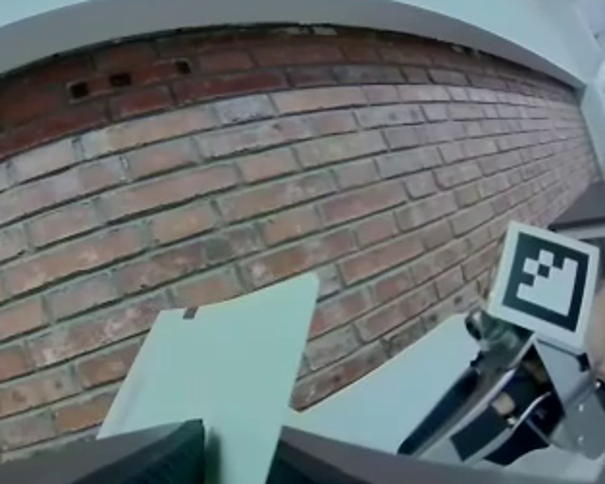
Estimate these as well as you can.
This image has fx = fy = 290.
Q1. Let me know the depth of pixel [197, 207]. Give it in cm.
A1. I'd estimate 45.7 cm.

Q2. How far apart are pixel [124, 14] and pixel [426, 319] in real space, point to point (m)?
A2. Estimated: 0.830 m.

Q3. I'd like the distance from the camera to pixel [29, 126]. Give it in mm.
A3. It's roughly 341 mm from the lens.

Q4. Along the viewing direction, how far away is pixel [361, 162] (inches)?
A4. Roughly 25.0 in from the viewpoint.

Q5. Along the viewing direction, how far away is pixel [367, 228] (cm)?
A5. Its depth is about 61.2 cm.

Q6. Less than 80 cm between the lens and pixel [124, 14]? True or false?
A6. True.

